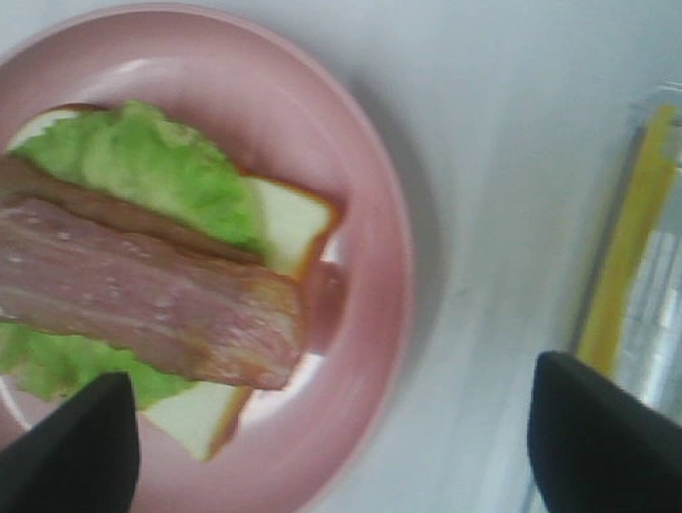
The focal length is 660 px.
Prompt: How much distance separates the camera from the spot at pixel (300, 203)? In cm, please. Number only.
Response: 24

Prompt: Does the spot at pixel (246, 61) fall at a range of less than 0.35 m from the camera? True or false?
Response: true

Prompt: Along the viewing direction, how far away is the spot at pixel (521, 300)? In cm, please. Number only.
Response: 25

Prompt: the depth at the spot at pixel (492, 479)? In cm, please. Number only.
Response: 26

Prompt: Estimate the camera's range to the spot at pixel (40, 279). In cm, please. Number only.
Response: 24

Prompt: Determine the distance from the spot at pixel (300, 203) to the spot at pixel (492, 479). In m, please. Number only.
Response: 0.13

